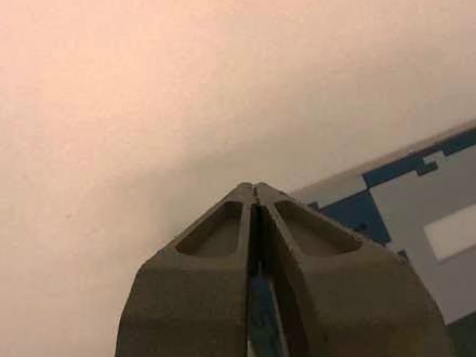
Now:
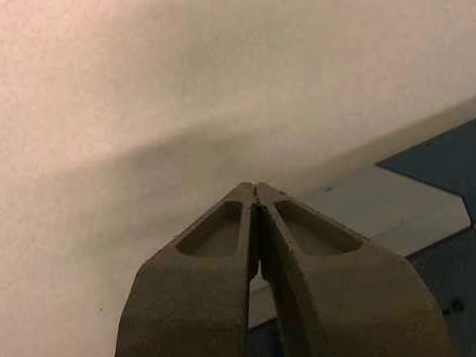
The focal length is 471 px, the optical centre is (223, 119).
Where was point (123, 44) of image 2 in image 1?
[191, 118]
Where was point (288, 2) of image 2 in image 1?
[283, 99]
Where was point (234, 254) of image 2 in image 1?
on the gripper
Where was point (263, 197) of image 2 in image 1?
on the gripper
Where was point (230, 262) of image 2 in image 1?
on the gripper
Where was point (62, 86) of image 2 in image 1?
[155, 139]
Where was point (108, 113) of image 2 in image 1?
[181, 155]
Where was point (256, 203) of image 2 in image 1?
on the gripper
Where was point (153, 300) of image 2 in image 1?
on the gripper
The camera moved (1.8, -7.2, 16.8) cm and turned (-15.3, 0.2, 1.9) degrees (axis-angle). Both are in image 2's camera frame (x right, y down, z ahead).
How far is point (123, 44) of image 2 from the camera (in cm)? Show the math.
Match in image 1: (191, 118)
Lens distortion: small
Without the rotation = (191, 118) rotated by (15.3, -0.2, -1.9) degrees = (186, -10)
Shift in x = 186 - 123 = 63 px
Pixels from centre = 186 - 223 = -37 px
Depth = (focal length * move right - pixels from centre * move ahead) / shift = (471 * 1.8 - (-37) * 16.8) / 63 = (847.8 - (-621.6)) / 63 = 1469.4 / 63 = 23.3 cm
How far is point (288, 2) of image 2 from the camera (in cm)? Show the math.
Match in image 1: (283, 99)
Lens distortion: small
Without the rotation = (283, 99) rotated by (15.3, -0.2, -1.9) degrees = (281, -34)
Shift in y = -34 - 2 = -36 px
Pixels from centre = -34 - 119 = -153 px
Depth = (focal length * move down - pixels from centre * move ahead) / shift = (471 * (-7.2) - (-153) * 16.8) / (-36) = (-3391.2 - (-2570.4)) / (-36) = -820.8 / (-36) = 22.8 cm
